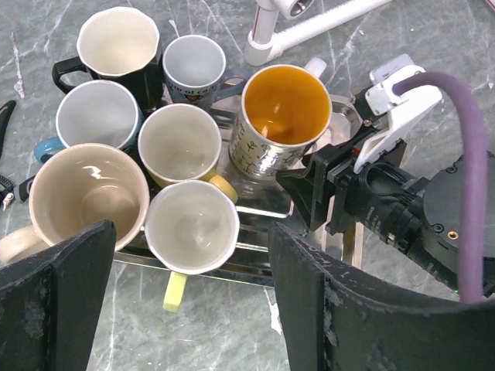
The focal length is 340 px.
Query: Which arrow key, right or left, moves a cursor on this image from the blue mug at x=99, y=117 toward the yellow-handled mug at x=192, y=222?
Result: right
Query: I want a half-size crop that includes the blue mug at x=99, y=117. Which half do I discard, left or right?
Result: right
